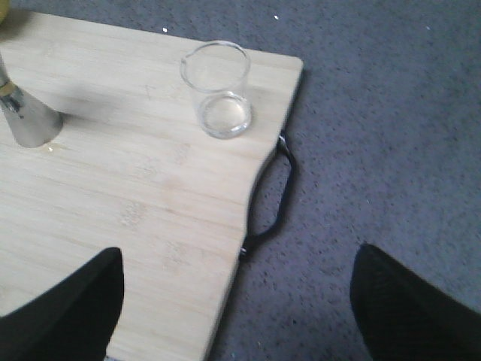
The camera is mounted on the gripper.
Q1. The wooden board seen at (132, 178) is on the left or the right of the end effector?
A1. Left

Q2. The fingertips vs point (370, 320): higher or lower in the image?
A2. Higher

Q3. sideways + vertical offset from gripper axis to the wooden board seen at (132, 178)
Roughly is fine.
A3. Left by 83 mm and down by 33 mm

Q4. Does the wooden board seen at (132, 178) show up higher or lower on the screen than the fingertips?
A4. Higher

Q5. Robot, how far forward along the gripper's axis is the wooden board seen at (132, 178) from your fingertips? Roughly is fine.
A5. 166 mm

